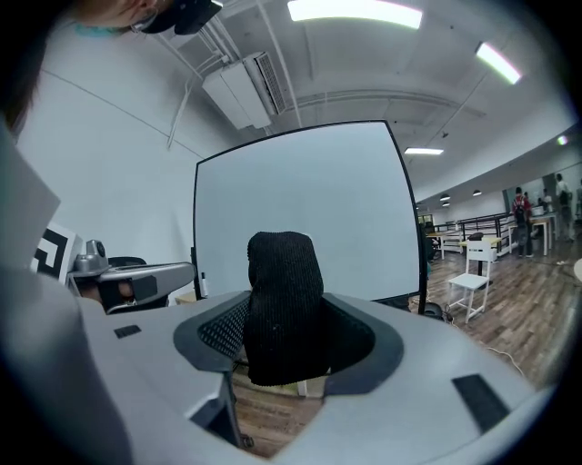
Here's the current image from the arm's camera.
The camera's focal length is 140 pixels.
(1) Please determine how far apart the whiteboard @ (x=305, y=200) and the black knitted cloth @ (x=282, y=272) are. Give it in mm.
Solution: 552
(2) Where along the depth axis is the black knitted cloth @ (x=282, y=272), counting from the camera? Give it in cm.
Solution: 10.4
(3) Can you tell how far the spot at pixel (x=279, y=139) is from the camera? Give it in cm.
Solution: 67.8
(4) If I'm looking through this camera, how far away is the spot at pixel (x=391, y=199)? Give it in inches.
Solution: 21.1
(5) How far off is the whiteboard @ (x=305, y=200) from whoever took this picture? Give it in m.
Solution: 0.624
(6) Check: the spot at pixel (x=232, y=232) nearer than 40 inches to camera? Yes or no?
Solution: Yes.
